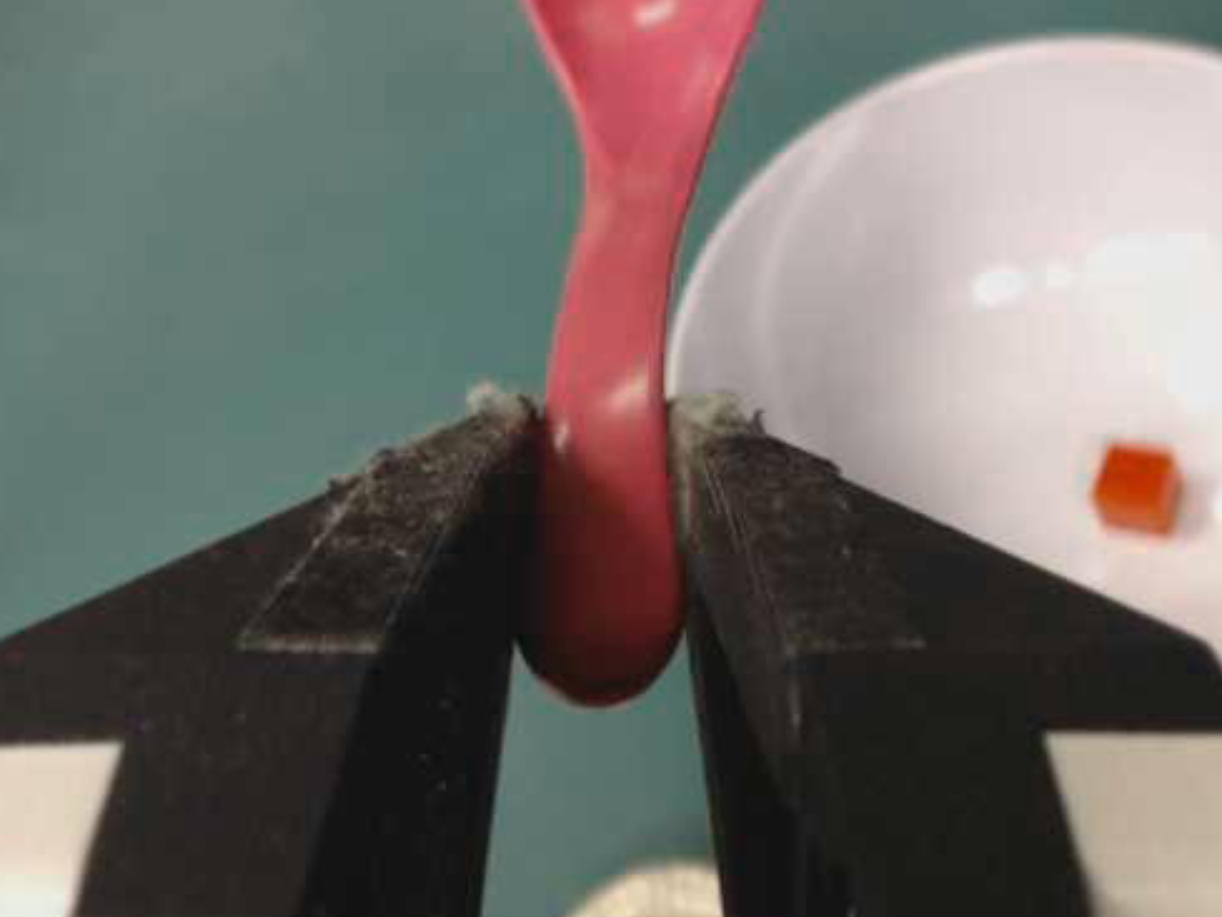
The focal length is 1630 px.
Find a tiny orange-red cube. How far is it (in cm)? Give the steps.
Position in the image: (1133, 484)
Edges: (1130, 533), (1145, 446)
Apparent size = sqrt((1145 - 1130)**2 + (533 - 446)**2) = 88 px
True size ~ 1.9 cm
Distance from the camera = focal length * true size / apparent size = 1630 * 1.9 / 88 = 35.2 cm
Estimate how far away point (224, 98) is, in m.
0.545
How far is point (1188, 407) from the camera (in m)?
0.361
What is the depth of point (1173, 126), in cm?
35.1
